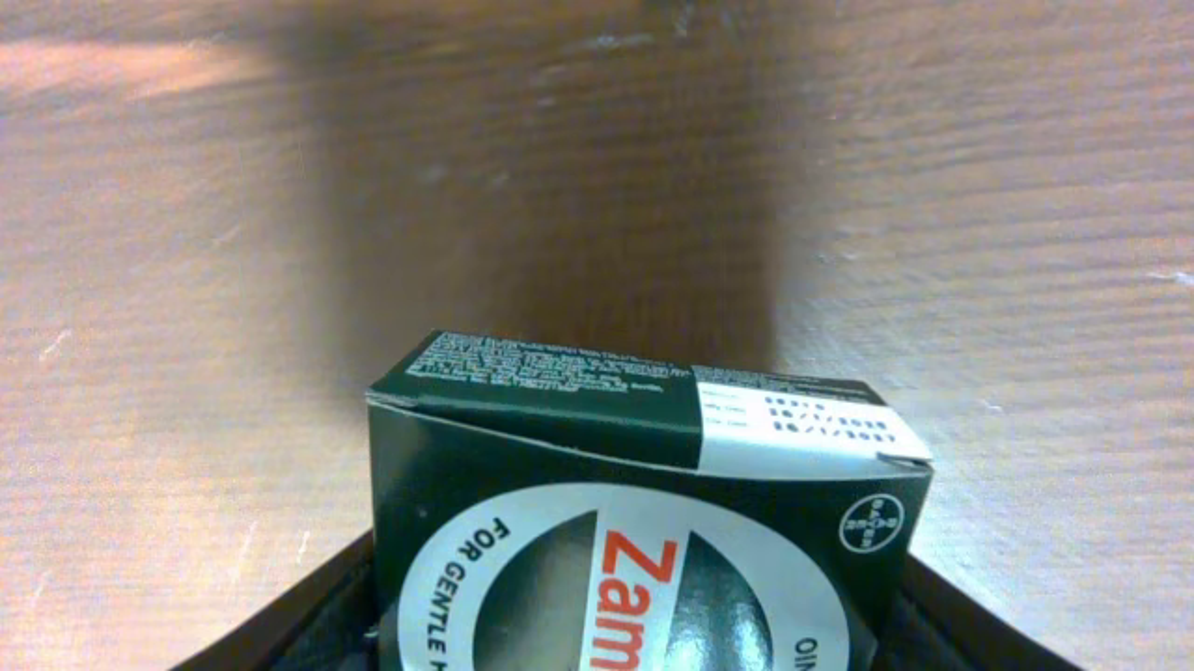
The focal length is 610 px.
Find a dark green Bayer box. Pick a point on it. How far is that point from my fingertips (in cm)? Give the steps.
Where the fingertips would meet: pixel (596, 551), depth ≈ 9.5 cm
Dark green Bayer box: pixel (644, 513), depth ≈ 6.9 cm
Forward = object depth - fingertip depth = 6.9 - 9.5 = -2.6 cm
Right of the fingertips ≈ 0.6 cm
Down from the fingertips ≈ -1.4 cm
Straight-line distance = √(forward² + right² + down²) = √((-2.6)² + 0.6² + (-1.4)²) = 3.0 cm
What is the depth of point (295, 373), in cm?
11.9
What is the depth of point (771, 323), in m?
0.110
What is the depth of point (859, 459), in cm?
6.7
